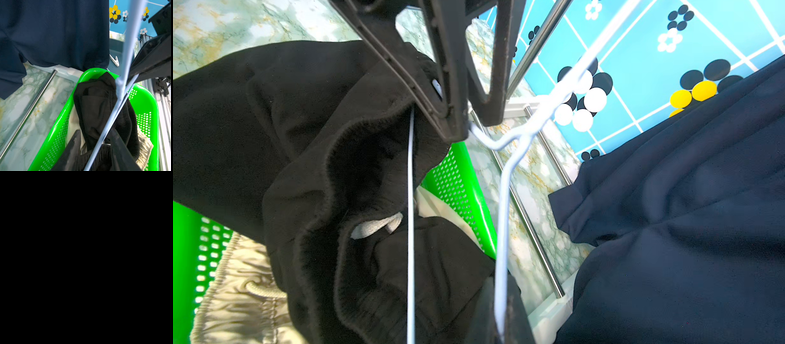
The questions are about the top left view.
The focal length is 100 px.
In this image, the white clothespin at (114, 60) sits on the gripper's right.
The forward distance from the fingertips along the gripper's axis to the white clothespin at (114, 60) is 0.42 m.
